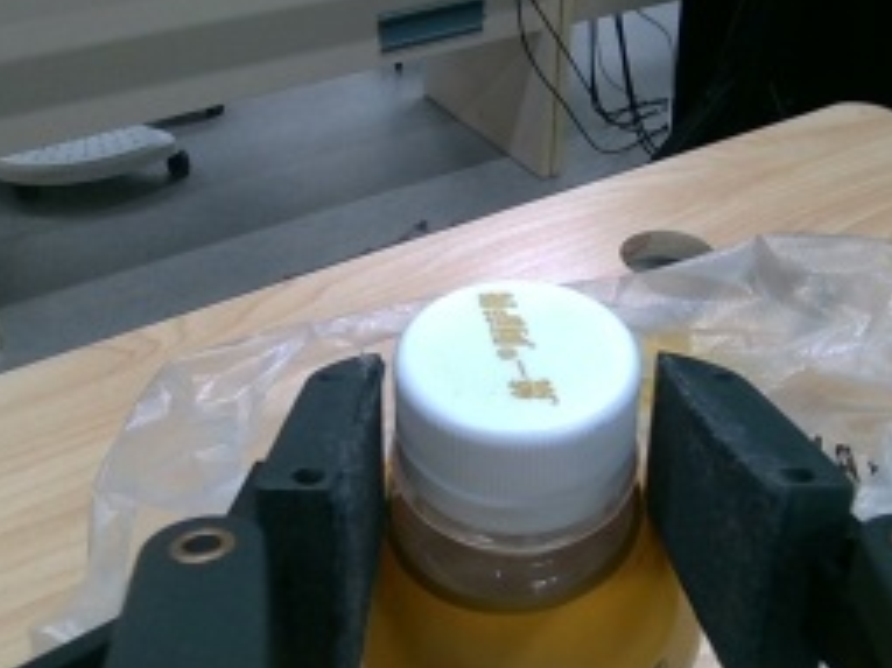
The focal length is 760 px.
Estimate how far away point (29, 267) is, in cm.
149.9
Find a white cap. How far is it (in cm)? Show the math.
Location: (515, 358)
Edges: (517, 281), (517, 533)
Span in the image = 533 - 281 = 252 px
Real span ≈ 3.0 cm
Distance from the camera = focal length · real span / span in the image = 760 · 3.0 / 252 = 9.0 cm
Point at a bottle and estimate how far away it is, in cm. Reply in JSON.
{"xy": [529, 645], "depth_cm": 8.6}
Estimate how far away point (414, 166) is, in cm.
174.8
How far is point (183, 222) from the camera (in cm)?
160.3
